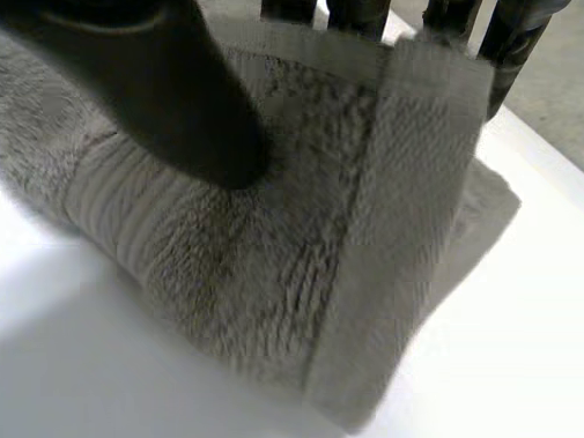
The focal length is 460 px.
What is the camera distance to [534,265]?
30.2 cm

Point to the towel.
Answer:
(280,237)

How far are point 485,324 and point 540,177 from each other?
0.29 metres

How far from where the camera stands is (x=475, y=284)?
0.24 metres

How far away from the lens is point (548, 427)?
206mm

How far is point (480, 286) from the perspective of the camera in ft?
0.80

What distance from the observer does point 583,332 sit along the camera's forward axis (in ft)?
0.92

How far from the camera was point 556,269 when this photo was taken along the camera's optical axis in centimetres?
31.8

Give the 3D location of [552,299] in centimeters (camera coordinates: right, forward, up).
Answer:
(16.5, 28.5, -5.1)

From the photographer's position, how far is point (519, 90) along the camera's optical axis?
60.1 centimetres

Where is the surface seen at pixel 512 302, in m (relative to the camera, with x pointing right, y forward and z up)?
(0.125, 0.255, -0.047)

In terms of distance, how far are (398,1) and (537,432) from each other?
596mm

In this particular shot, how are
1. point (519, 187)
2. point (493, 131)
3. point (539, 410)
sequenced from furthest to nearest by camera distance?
point (493, 131) > point (519, 187) > point (539, 410)

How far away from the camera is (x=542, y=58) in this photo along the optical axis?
0.57m

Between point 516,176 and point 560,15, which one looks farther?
point 560,15

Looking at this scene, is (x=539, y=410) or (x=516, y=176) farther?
(x=516, y=176)

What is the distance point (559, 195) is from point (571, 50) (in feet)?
0.75

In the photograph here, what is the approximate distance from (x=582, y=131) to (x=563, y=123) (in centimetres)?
2.4
